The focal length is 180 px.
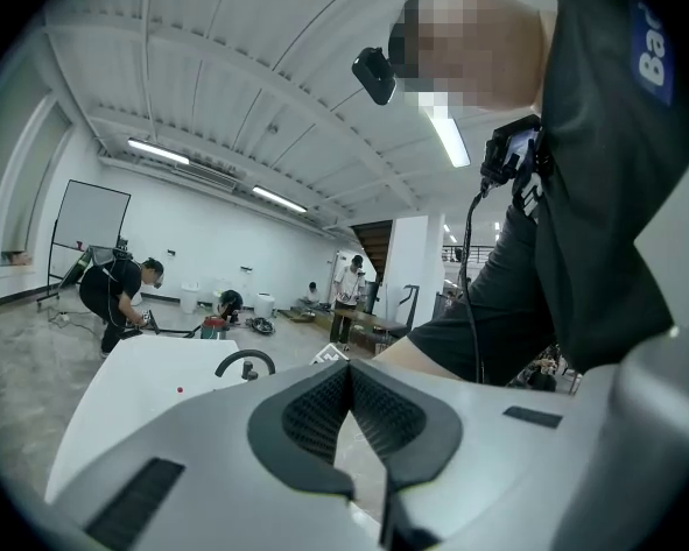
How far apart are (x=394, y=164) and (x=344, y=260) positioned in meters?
3.545

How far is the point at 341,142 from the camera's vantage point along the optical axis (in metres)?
1.759

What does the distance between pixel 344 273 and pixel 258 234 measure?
273.5 centimetres

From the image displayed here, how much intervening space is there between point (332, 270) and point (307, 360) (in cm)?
357.9

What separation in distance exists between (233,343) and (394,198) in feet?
10.920

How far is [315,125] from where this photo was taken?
174.3cm

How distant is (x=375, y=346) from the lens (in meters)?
2.759

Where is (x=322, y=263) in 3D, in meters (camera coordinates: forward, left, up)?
(5.633, 0.715, 0.377)

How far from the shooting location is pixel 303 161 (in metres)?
2.511

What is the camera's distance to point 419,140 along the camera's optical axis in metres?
1.669

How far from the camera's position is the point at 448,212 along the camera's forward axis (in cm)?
264.9

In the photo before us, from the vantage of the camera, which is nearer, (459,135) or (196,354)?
(196,354)

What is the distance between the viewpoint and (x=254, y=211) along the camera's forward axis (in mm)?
4080

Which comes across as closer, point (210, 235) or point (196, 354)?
point (196, 354)

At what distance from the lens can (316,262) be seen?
17.980 ft

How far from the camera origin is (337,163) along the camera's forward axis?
96.99 inches

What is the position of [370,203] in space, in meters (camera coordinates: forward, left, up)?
(3.569, -0.544, 1.546)

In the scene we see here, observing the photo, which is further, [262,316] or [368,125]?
[262,316]

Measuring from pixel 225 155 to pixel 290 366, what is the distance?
338.7 cm

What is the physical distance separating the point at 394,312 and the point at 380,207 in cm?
221.5

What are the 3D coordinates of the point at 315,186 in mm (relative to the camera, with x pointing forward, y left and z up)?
(3303, 590, 1789)

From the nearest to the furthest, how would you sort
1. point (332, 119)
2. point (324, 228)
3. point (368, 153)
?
point (332, 119)
point (368, 153)
point (324, 228)

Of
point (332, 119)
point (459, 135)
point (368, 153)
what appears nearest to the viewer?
point (459, 135)
